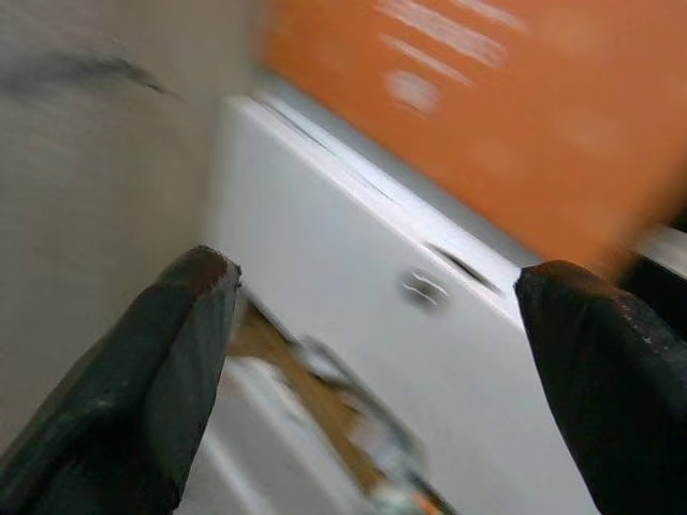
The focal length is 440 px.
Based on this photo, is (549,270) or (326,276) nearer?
(549,270)

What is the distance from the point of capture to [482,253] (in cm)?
22.9

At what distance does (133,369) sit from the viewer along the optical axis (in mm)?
58

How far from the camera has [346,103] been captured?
10.25 inches

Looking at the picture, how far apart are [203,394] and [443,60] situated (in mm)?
195

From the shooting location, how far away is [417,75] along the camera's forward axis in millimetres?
225

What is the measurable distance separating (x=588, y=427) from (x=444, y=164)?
176mm

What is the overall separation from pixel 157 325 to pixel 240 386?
423mm

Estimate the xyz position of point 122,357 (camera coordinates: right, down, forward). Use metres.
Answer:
(-0.030, 0.014, 0.060)

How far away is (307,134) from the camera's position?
28.8 cm

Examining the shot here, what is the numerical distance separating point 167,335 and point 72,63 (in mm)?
256

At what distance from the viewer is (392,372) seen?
27.6 cm

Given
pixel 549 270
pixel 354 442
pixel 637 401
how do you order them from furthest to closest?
1. pixel 354 442
2. pixel 549 270
3. pixel 637 401

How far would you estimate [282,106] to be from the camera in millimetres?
297

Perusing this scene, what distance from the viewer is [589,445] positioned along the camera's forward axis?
73 mm

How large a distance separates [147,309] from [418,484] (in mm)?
281

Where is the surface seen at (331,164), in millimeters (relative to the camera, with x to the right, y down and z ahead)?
(-7, -55, 269)

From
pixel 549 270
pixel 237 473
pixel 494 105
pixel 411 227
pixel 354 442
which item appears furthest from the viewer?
pixel 237 473

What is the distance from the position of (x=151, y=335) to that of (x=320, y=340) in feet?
0.840

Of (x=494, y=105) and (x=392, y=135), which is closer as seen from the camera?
(x=494, y=105)

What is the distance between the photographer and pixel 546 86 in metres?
0.188

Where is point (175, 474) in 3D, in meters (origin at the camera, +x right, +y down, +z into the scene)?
(-0.027, 0.035, 0.070)

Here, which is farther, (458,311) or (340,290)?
(340,290)
